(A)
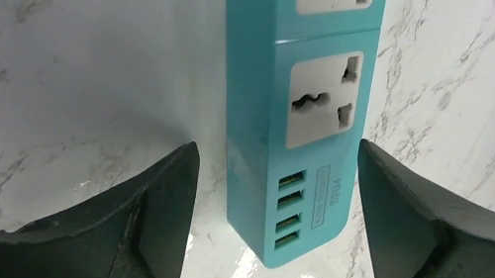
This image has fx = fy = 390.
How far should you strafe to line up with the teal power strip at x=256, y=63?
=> Relative to the jaws, the side-to-side position of the teal power strip at x=256, y=63 is 0.6 cm to the left.
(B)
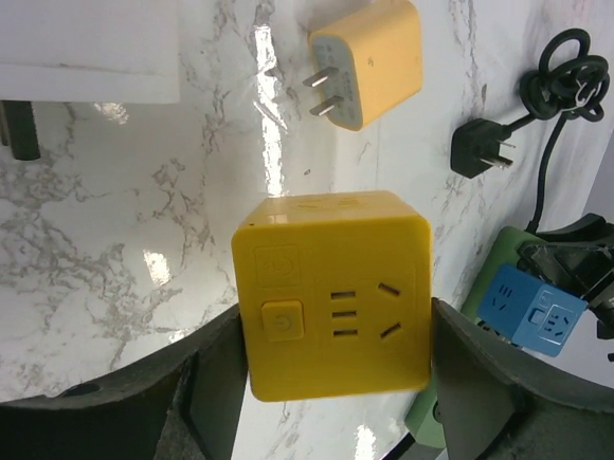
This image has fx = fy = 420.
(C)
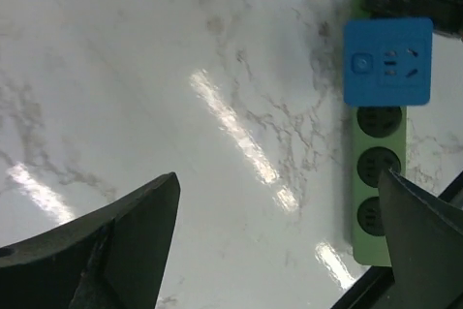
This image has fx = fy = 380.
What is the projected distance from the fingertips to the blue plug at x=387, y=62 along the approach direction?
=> Measured along the approach axis, the fingertips are short of the blue plug at x=387, y=62 by 11.7 cm.
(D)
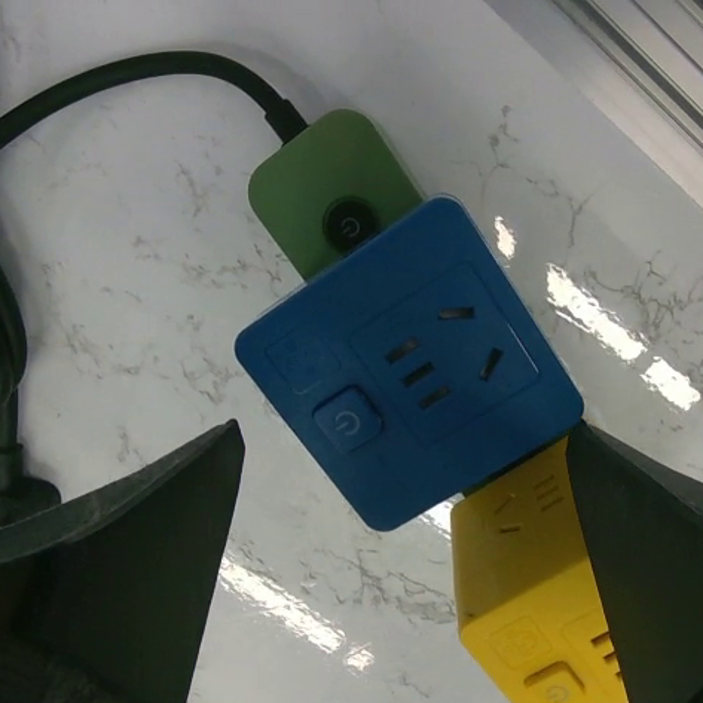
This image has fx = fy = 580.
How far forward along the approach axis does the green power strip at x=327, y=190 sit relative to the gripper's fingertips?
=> The green power strip at x=327, y=190 lies ahead of the gripper tips, along the gripper axis, by 7.3 cm.
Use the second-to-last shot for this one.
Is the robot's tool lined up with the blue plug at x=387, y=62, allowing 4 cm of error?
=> no
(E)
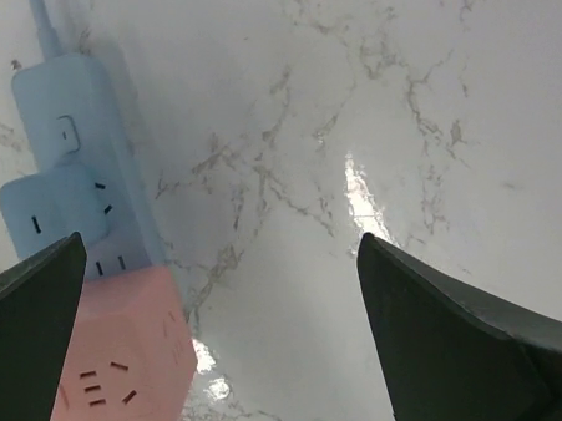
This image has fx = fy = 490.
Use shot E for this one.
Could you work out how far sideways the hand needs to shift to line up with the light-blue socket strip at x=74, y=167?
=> For the fingers to line up with the light-blue socket strip at x=74, y=167, the hand should shift 7.1 cm to the left.
